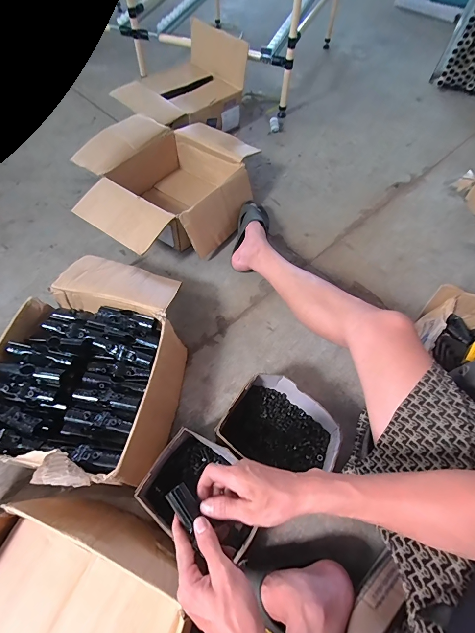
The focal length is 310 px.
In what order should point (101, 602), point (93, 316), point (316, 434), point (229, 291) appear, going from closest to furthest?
point (101, 602), point (316, 434), point (93, 316), point (229, 291)

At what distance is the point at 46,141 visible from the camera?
1160 millimetres

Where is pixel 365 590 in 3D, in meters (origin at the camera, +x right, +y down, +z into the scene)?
(0.190, 0.408, 0.462)

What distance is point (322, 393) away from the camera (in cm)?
69.5

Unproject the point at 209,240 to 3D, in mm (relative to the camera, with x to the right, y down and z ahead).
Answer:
(-78, -211, 862)

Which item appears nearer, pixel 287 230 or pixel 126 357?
pixel 126 357

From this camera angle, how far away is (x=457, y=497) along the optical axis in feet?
1.075

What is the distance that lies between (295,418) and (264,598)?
29.2cm

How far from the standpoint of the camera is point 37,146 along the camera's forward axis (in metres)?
1.144

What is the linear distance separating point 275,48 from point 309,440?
1306 millimetres

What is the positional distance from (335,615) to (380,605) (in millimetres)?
69

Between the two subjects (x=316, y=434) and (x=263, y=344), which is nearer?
(x=316, y=434)

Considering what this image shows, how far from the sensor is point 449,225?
1.011 meters

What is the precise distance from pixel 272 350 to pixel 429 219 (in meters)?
0.733

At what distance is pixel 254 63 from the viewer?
47.21 inches

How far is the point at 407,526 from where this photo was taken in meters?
0.339

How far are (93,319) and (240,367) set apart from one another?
348mm

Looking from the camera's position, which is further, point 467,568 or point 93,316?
point 93,316

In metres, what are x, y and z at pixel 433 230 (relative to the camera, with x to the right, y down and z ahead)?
(0.630, -0.276, 0.999)

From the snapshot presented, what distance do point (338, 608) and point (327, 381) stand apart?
1.279 ft

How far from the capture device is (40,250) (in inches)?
35.17

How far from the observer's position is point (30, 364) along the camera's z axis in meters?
0.587

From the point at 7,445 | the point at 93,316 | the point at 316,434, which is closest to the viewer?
the point at 7,445
